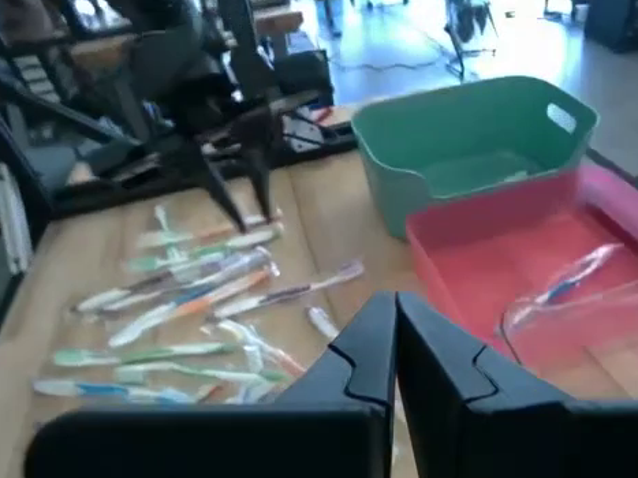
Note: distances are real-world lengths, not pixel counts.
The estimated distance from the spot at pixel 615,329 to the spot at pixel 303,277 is 33 cm.
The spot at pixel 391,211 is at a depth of 52 cm.
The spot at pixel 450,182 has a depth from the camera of 63 cm.
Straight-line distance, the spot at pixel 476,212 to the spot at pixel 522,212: 6 cm.
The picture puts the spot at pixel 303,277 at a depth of 53 cm.
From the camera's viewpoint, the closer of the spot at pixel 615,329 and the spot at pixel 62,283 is the spot at pixel 615,329.
